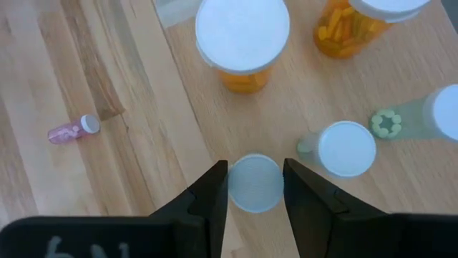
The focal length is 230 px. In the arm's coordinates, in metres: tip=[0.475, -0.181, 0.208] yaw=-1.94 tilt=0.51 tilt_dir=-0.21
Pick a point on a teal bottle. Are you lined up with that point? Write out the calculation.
Teal bottle: pixel (254, 182)
Spot straight below the gripper: (255, 169)
Offset right in the image ~ -0.001 m
Offset up in the image ~ -0.006 m
Image right, in the arm's axes = (cos(yaw), sin(yaw)) = (cos(-1.94), sin(-1.94)) = (-0.361, -0.933)
Image up, in the arm's axes = (-sin(yaw), cos(yaw)) = (0.933, -0.361)
Move = offset right * image right + offset up * image up = -0.001 * (-0.361, -0.933) + (-0.006) * (0.933, -0.361) = (-0.005, 0.003) m
Target = tip + move = (0.475, -0.181) + (-0.005, 0.003) = (0.470, -0.178) m
Length of the move = sqrt((-0.005)**2 + 0.003**2) = 0.006 m
Lined up (within 0.02 m)? 0.006 < 0.02, so yes
